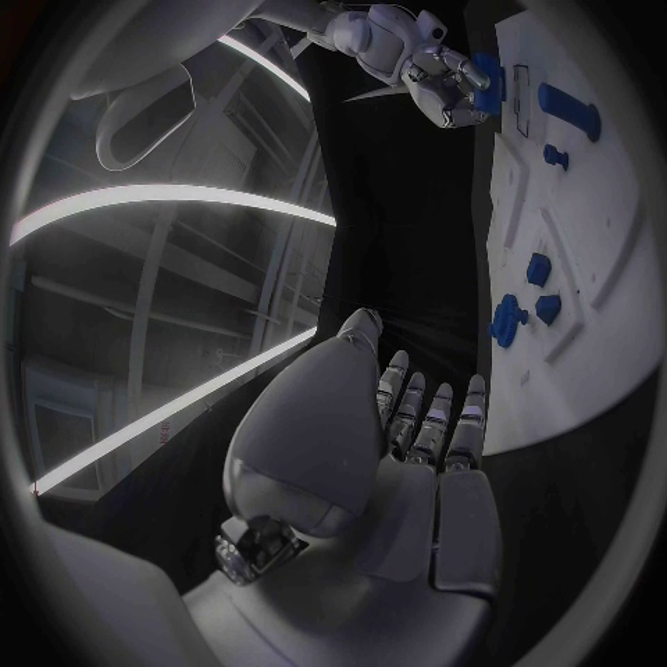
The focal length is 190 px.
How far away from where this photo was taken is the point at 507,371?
0.152 metres
